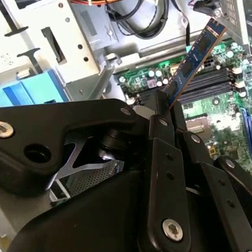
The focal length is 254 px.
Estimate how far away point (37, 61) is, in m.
0.197
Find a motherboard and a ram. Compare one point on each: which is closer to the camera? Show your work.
Motherboard: pixel (251, 122), depth ≈ 38.3 cm
Ram: pixel (197, 57), depth ≈ 13.3 cm
Depths: 13.3 < 38.3
Answer: ram
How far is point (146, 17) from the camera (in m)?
0.326
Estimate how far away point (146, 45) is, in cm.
34.7
